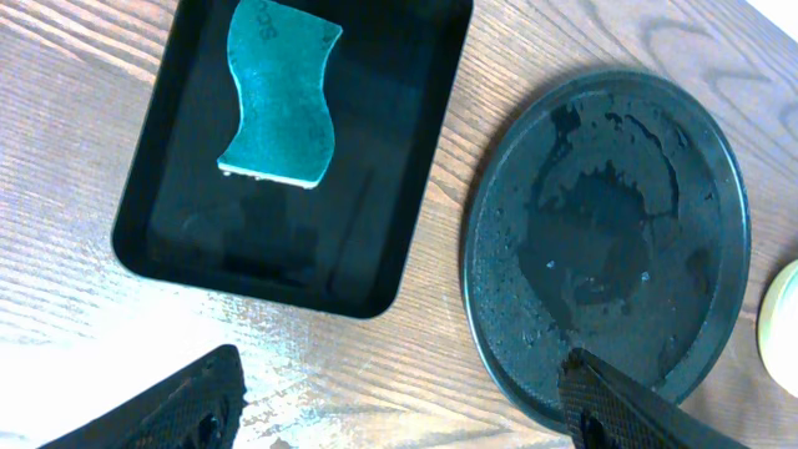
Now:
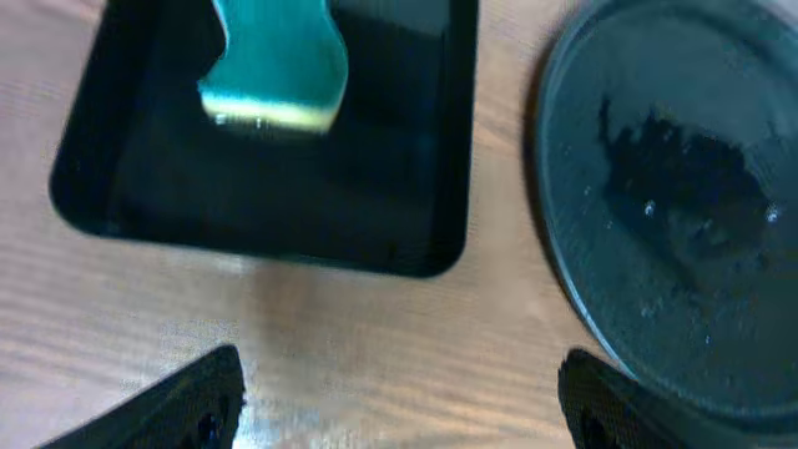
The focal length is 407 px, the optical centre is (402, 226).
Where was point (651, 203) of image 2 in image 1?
[551, 262]
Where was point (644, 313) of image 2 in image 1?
[524, 339]
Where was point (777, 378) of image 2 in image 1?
hidden
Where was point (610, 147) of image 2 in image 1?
[534, 213]
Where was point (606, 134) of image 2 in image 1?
[537, 199]
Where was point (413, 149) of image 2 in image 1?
[376, 204]
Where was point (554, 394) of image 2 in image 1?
[446, 387]
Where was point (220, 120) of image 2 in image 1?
[227, 174]
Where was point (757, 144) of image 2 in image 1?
[657, 218]
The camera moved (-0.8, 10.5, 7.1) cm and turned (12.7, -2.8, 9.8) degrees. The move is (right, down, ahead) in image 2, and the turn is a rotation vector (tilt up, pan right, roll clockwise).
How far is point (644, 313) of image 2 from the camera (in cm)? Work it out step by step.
Match in image 1: (524, 339)
Lens distortion: small
Corrected for the turn = (524, 339) rotated by (-12.7, 2.8, -9.8) degrees = (585, 419)
Parallax in y = 419 - 313 = 106 px
Pixels from centre = 419 - 226 = 193 px
Depth = (focal length * move down - pixels from centre * move ahead) / parallax = (407 * 10.5 - 193 * 7.1) / 106 = (4273.5 - 1370.3) / 106 = 2903.2 / 106 = 27.4 cm
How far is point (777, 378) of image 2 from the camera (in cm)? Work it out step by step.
Match in image 1: hidden, so can't triangulate
Depth by eye ≈ 29.2 cm
